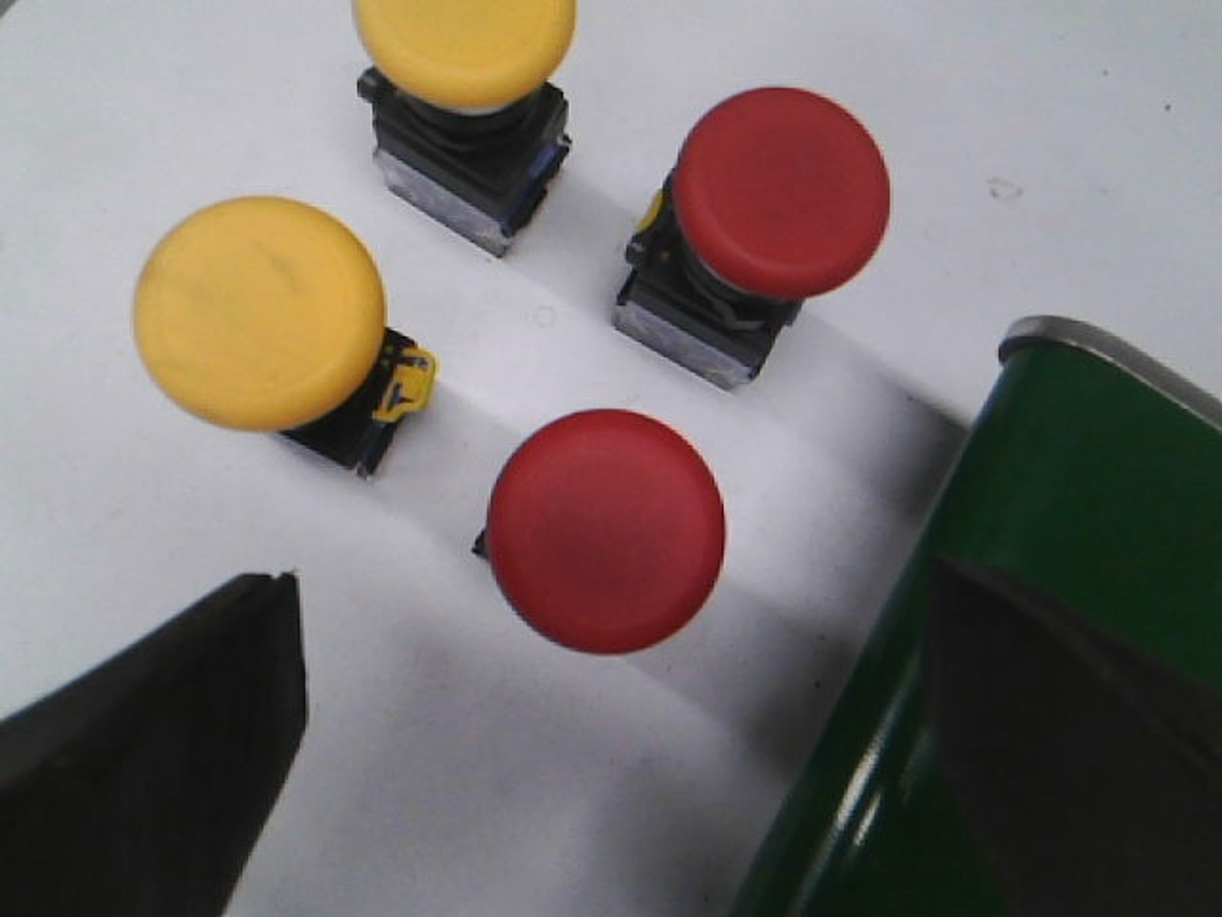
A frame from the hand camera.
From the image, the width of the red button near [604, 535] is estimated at 3.8 cm.
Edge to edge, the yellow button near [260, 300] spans 3.8 cm.
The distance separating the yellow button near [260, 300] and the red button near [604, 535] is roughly 6.5 cm.
